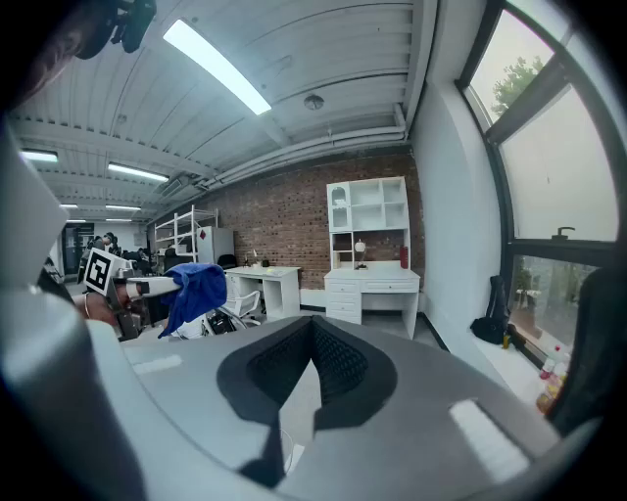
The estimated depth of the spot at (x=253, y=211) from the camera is 2.733 meters.
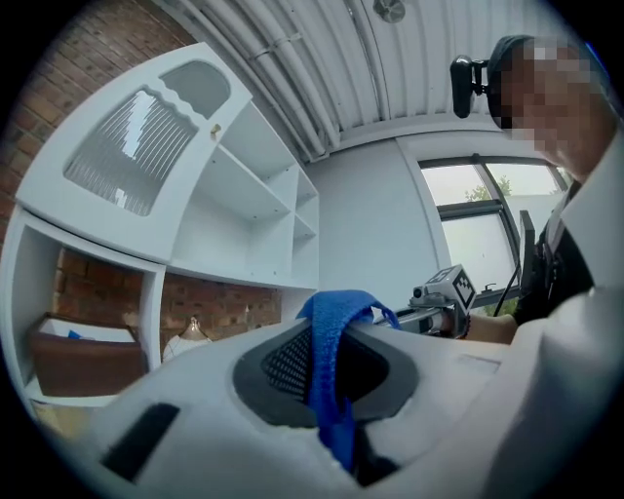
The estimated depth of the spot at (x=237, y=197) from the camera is 0.523 meters.
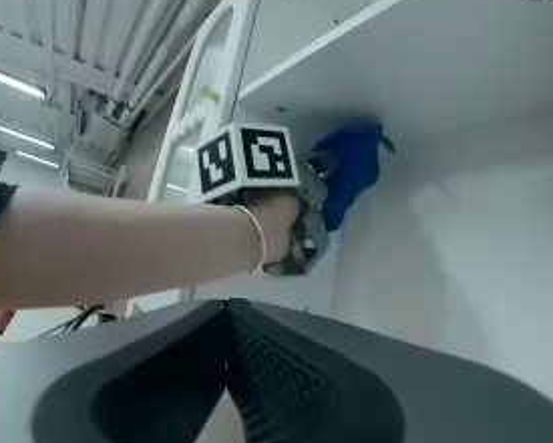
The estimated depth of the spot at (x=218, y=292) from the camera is 0.380 meters.
